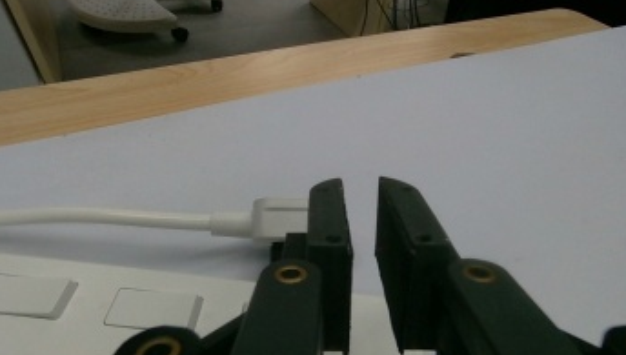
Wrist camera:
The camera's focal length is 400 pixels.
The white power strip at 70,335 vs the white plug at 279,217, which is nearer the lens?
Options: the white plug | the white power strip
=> the white power strip
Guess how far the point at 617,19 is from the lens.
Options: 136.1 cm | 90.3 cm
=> 90.3 cm
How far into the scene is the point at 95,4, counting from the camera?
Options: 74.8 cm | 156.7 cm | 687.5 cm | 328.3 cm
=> 156.7 cm
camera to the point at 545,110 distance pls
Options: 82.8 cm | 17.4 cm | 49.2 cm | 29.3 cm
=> 29.3 cm
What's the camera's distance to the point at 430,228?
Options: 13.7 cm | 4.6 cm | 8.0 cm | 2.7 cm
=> 8.0 cm
